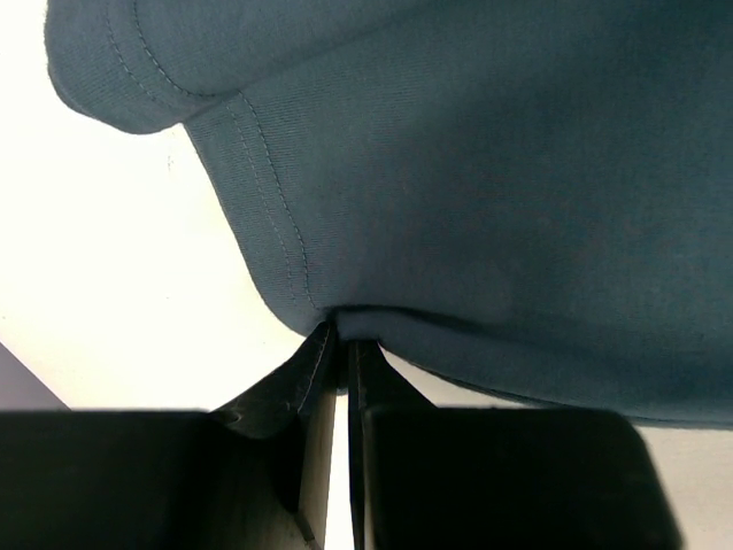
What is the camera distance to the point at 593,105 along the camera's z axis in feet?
0.294

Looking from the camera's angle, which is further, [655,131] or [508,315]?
[508,315]

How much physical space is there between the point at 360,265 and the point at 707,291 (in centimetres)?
8.5

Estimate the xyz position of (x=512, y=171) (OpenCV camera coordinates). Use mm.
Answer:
(33, -24, 103)

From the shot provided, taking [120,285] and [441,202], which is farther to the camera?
[120,285]

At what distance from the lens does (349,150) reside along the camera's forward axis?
112 millimetres

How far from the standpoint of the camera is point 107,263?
171 millimetres

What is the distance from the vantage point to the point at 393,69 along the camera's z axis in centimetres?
9.8

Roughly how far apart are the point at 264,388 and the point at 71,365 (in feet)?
0.629

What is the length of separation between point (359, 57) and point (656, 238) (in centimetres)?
7.7

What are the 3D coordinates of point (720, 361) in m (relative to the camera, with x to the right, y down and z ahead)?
(0.087, 0.021, 0.110)

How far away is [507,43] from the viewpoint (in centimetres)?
8.7

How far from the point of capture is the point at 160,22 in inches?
3.72

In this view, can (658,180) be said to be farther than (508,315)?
No

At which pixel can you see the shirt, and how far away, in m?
[481,170], 0.105 m

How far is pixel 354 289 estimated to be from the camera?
0.135m

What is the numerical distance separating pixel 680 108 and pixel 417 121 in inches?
2.02

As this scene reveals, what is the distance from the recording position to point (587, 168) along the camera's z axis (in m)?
0.097
